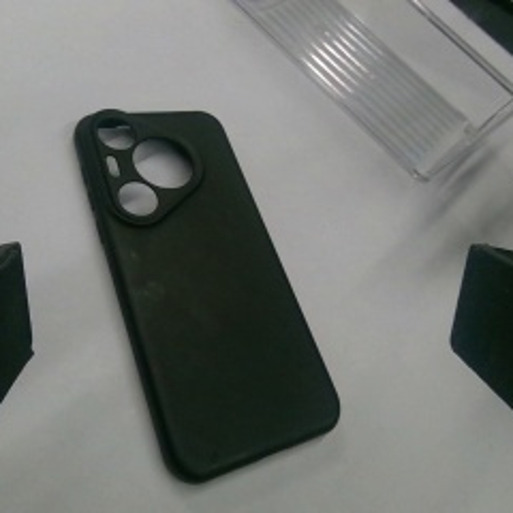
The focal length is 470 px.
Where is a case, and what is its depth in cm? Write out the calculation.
Pixel: (210, 289)
Endpoints: (124, 112), (262, 456)
Size in pixels = √((262 - 124)² + (456 - 112)²) = 371 px
Actual size ≈ 16.1 cm
Distance = focal length · actual size / size in pixels = 470 · 16.1 / 371 = 20.4 cm
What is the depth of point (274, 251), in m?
0.214
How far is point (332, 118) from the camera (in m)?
0.289
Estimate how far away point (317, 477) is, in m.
0.184
